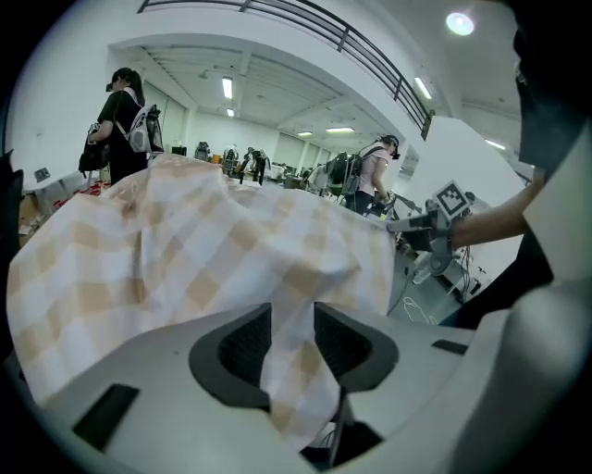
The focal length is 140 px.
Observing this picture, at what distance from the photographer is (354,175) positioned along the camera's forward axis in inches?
44.86

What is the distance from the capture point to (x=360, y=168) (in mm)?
1123

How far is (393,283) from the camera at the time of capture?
5.443 feet

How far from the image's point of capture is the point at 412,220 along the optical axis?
255mm

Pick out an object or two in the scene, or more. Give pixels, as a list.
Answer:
- cloth (186, 241)
